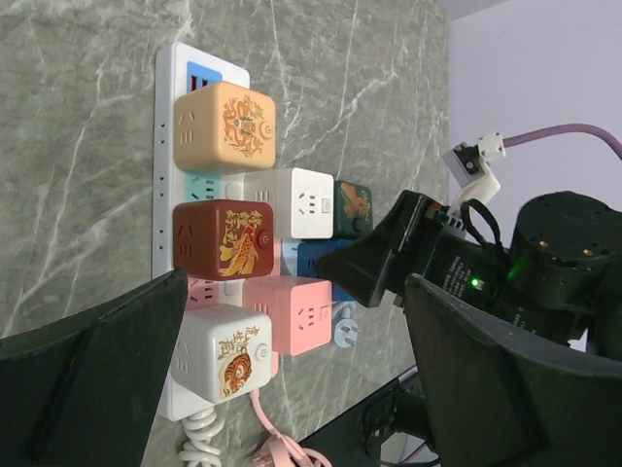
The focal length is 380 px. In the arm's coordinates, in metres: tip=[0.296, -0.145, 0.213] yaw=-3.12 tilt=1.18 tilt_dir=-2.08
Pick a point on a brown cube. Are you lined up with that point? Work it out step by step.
Brown cube: pixel (224, 240)
Where the gripper would land if lowered straight down: (90, 265)
Gap right in the image: about 0.050 m
Gap up in the image: about 0.019 m
Image right, in the arm's axes = (cos(yaw), sin(yaw)) = (cos(-3.12), sin(-3.12)) = (-1.000, -0.022)
Image up, in the arm's axes = (-sin(yaw), cos(yaw)) = (0.022, -1.000)
Move = gap right * image right + gap up * image up = 0.050 * (-1.000, -0.022) + 0.019 * (0.022, -1.000) = (-0.050, -0.020) m
New position = tip + move = (0.296, -0.145) + (-0.050, -0.020) = (0.246, -0.165) m
Length of the move = sqrt((-0.050)^2 + (-0.020)^2) = 0.054 m
Lined up (within 0.02 m)? 0.054 >= 0.02, so no
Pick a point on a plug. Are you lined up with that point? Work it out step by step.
Plug: pixel (221, 362)
Where the gripper would land if lowered straight down: (90, 265)
Gap right in the image: about 0.053 m
Gap up in the image: about -0.064 m
Image right, in the arm's axes = (cos(yaw), sin(yaw)) = (cos(-3.12), sin(-3.12)) = (-1.000, -0.022)
Image up, in the arm's axes = (-sin(yaw), cos(yaw)) = (0.022, -1.000)
Move = gap right * image right + gap up * image up = 0.053 * (-1.000, -0.022) + (-0.064) * (0.022, -1.000) = (-0.054, 0.063) m
New position = tip + move = (0.296, -0.145) + (-0.054, 0.063) = (0.242, -0.082) m
Length of the move = sqrt((-0.054)^2 + 0.063^2) = 0.083 m
Lined up (within 0.02 m)? 0.083 >= 0.02, so no
